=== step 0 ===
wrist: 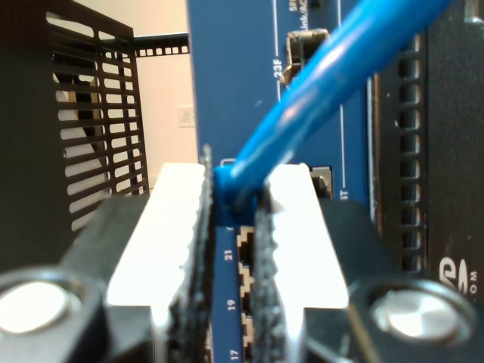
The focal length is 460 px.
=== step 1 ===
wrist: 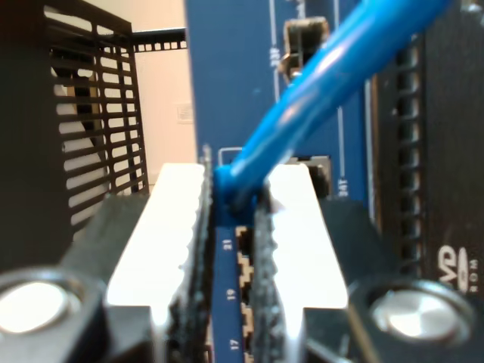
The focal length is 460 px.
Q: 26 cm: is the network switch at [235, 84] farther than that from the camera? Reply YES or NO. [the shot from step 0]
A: NO
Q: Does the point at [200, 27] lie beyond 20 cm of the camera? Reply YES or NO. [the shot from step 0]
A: NO
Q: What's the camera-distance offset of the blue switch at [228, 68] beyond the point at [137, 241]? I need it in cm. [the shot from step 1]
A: The gap is 3.8 cm.
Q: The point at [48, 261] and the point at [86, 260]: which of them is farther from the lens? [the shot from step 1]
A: It would be the point at [48, 261].
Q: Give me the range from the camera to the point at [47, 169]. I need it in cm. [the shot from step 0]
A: Maybe 32.9 cm.
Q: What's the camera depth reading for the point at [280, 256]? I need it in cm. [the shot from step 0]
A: Somewhere near 7.5 cm.
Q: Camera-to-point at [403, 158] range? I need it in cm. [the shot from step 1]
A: It's 10.6 cm away.
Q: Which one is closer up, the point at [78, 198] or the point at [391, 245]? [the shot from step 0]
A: The point at [391, 245] is in front.
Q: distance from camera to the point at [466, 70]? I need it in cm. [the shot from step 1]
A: 10.2 cm or so.
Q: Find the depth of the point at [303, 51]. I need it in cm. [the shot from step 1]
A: It's about 11.4 cm away.
